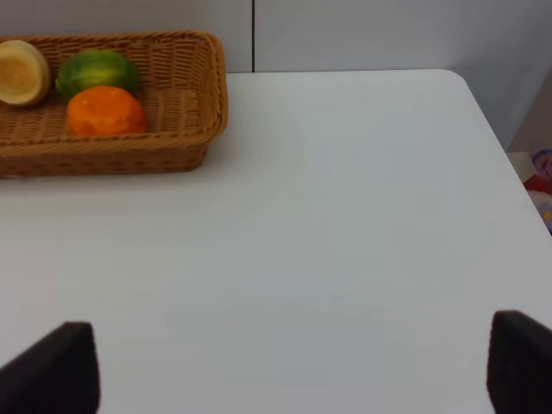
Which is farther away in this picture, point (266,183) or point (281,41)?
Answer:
point (281,41)
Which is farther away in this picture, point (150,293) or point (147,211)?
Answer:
point (147,211)
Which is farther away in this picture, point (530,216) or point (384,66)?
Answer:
point (384,66)
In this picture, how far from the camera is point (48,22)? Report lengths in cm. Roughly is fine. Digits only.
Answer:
61
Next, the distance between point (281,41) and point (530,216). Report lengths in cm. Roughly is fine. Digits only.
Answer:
35
